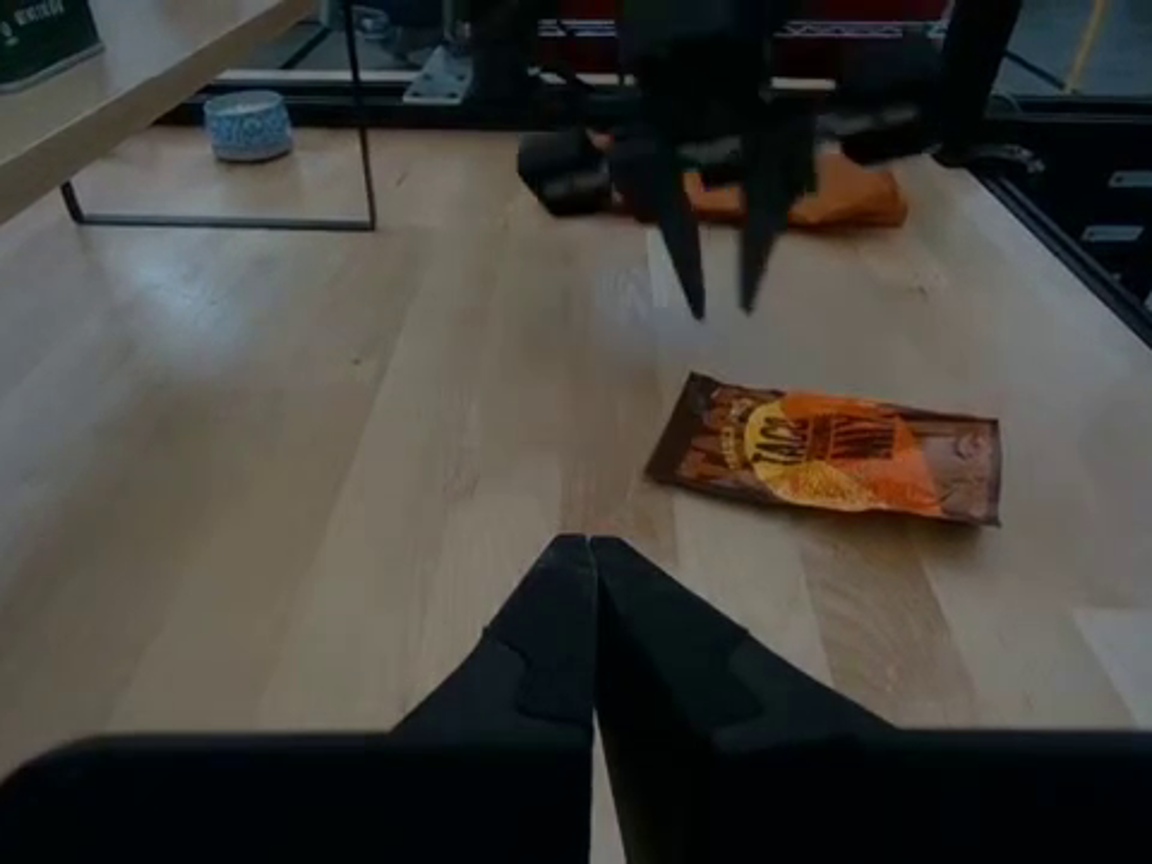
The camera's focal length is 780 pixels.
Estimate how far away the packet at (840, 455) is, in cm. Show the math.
Physical size ≈ 12.2 cm
Endpoints: (667, 430), (999, 479)
Size in the image = √((999 - 667)² + (479 - 430)²) = 336 px
Distance = focal length × physical size / size in the image = 780 × 12.2 / 336 = 28.3 cm
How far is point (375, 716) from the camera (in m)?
0.23
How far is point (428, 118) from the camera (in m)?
0.64
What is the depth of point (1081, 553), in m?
0.28
